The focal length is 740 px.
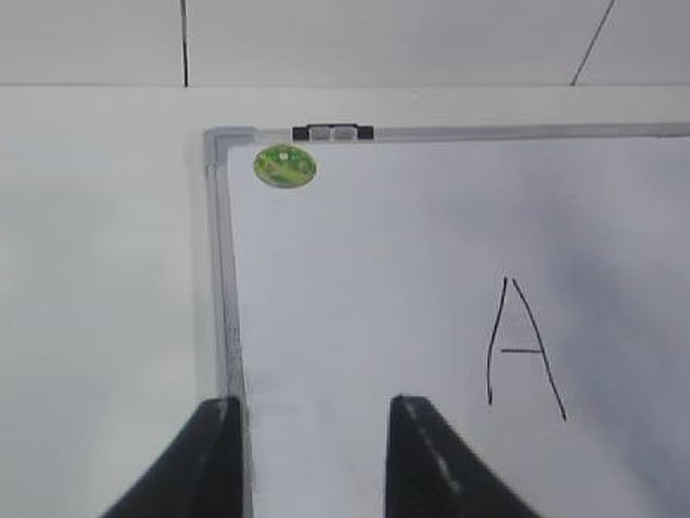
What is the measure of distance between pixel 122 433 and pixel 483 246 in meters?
0.32

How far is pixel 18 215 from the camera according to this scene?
0.58 meters

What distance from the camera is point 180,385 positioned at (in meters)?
0.51

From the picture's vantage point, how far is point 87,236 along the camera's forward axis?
1.891 feet

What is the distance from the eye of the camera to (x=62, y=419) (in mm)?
480

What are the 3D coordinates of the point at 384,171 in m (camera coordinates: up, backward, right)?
(0.078, -0.660, 0.035)

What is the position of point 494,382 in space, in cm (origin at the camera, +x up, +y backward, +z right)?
(-8.8, -53.9, 10.7)

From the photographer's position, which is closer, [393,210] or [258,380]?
[258,380]

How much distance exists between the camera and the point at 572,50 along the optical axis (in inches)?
29.13

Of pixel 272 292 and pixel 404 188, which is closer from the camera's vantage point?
pixel 272 292

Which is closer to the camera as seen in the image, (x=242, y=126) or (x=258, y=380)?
(x=258, y=380)

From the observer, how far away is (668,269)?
0.63 metres

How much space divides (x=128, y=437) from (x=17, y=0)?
0.38 metres

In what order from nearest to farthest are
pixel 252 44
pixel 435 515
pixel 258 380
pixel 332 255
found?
pixel 435 515
pixel 258 380
pixel 332 255
pixel 252 44

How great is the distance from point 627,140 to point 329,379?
1.317 feet

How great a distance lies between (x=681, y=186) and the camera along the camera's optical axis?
697 mm

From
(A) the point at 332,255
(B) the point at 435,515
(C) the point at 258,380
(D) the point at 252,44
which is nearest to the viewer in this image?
(B) the point at 435,515

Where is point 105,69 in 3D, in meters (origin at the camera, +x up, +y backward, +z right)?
(0.175, -0.673, -0.222)

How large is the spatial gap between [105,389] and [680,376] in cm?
41.6

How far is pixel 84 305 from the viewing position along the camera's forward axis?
21.10 inches

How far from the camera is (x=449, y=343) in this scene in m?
0.56

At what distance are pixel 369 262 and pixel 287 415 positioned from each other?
0.15 meters

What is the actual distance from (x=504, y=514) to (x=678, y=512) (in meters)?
0.48
